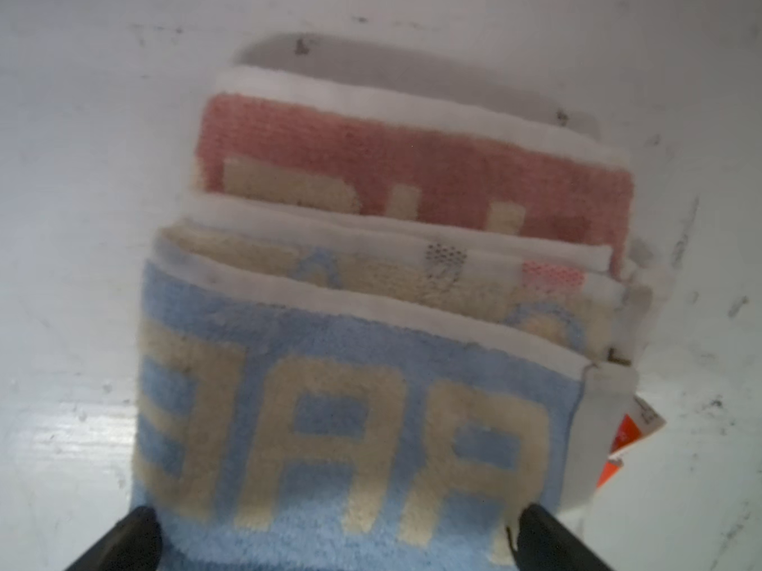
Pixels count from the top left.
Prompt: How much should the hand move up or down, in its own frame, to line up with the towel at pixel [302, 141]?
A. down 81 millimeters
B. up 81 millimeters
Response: B

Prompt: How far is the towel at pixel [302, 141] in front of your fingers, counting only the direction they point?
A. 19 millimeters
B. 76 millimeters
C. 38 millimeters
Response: C

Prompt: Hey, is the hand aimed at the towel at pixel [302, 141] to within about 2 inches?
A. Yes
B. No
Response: B

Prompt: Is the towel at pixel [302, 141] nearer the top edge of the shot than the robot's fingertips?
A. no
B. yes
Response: B

